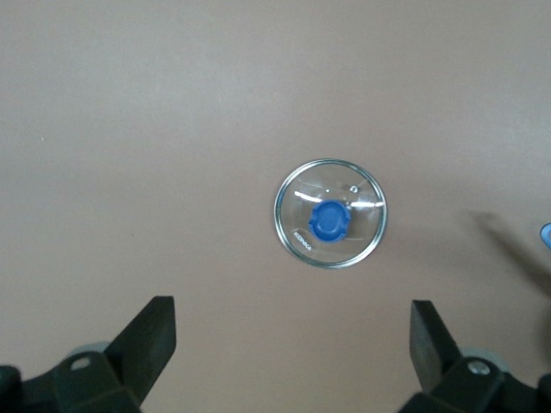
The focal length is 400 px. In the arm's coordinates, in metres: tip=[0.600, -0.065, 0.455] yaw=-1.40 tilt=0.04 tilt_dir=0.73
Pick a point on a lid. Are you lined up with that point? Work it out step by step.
Lid: at (331, 214)
Spot straight below the gripper: (319, 196)
Offset right in the image: about 0.018 m
Offset up in the image: about -0.019 m
Image right, in the arm's axes = (cos(yaw), sin(yaw)) = (cos(-1.40), sin(-1.40)) = (0.170, -0.985)
Image up, in the arm's axes = (-sin(yaw), cos(yaw)) = (0.985, 0.170)
Move = offset right * image right + offset up * image up = 0.018 * (0.170, -0.985) + (-0.019) * (0.985, 0.170) = (-0.016, -0.021) m
Goal = tip + move = (0.600, -0.065) + (-0.016, -0.021) = (0.584, -0.086) m
Distance to move = sqrt((-0.016)^2 + (-0.021)^2) = 0.026 m
Lined up (within 0.02 m)? 0.026 >= 0.02, so no
